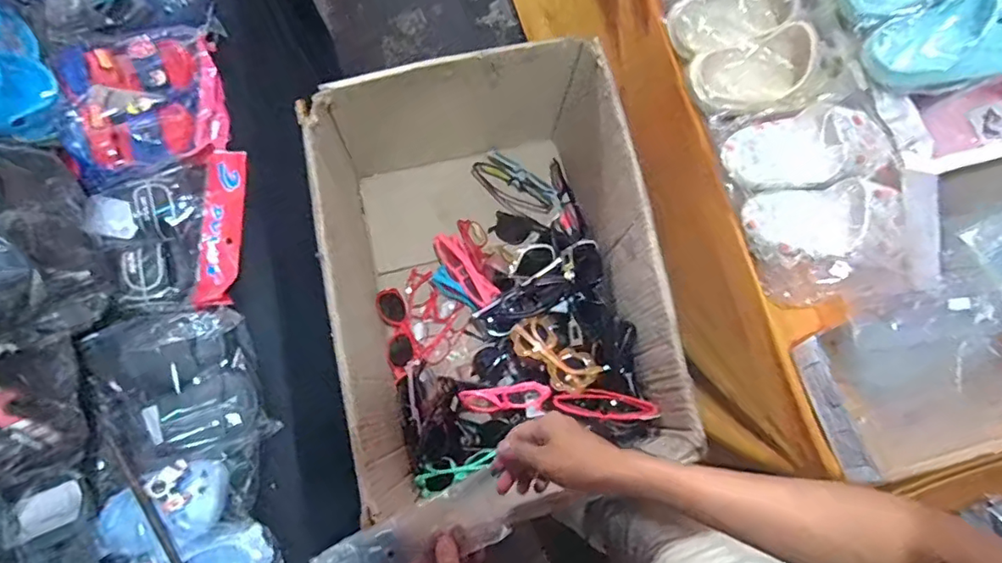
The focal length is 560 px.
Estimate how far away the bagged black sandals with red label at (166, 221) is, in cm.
65.7
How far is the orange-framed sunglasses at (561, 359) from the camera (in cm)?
73.7
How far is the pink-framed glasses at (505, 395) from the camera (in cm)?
74.3
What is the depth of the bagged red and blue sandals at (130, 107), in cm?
67.8
